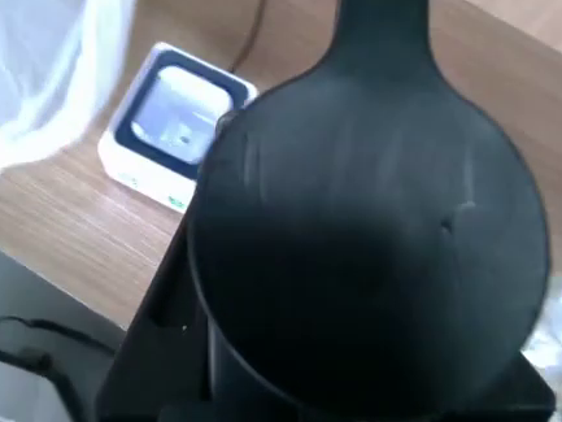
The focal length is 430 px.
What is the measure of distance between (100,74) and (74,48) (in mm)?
80

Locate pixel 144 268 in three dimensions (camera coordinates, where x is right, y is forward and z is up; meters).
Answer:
(-0.118, 0.362, -0.050)

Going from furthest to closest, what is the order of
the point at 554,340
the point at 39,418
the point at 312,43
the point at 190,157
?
the point at 39,418 > the point at 312,43 > the point at 190,157 > the point at 554,340

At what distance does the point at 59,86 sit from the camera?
0.382 metres

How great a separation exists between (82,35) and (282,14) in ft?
0.658

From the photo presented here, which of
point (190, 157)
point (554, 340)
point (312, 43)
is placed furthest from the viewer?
point (312, 43)

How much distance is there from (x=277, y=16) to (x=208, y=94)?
15.6 cm

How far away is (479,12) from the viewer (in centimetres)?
46.6

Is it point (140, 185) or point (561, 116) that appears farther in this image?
point (561, 116)

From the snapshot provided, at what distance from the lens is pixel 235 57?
16.75 inches

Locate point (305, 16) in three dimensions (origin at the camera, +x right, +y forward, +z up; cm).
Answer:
(2.5, 44.6, 20.2)

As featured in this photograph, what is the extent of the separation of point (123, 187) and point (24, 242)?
0.316 ft

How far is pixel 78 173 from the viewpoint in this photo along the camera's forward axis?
0.369 meters

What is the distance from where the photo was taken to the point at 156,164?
31.8 cm

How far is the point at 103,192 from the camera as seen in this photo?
36.9 cm

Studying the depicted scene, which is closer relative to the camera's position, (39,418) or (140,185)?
(140,185)

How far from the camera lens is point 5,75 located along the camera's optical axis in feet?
1.253

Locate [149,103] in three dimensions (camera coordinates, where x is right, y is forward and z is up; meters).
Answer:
(-0.102, 0.327, 0.084)

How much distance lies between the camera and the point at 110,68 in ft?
1.179

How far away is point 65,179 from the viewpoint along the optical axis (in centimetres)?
36.6

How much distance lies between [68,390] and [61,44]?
2.832 ft

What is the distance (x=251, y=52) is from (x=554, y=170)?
328 millimetres
